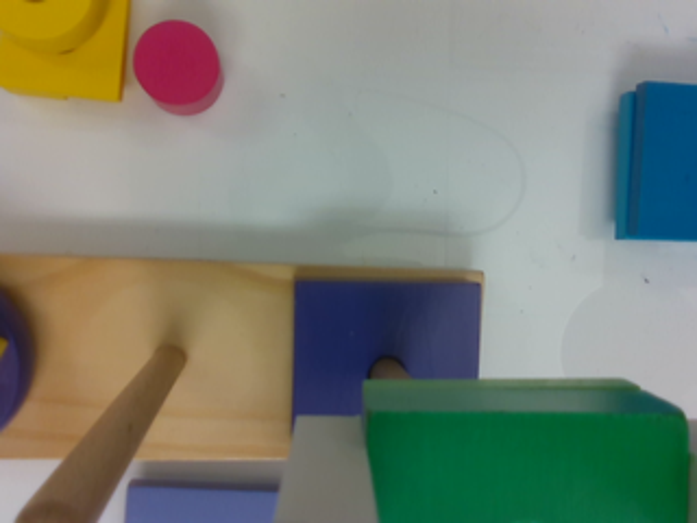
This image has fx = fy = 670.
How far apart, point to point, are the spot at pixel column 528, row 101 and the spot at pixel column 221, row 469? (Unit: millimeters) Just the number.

225

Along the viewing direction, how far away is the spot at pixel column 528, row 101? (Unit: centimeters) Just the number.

32.0

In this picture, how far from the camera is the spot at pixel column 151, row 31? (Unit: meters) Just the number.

0.276

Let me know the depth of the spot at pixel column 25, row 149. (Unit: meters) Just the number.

0.296

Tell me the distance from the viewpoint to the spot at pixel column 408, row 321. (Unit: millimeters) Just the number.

281

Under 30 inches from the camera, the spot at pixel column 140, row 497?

yep

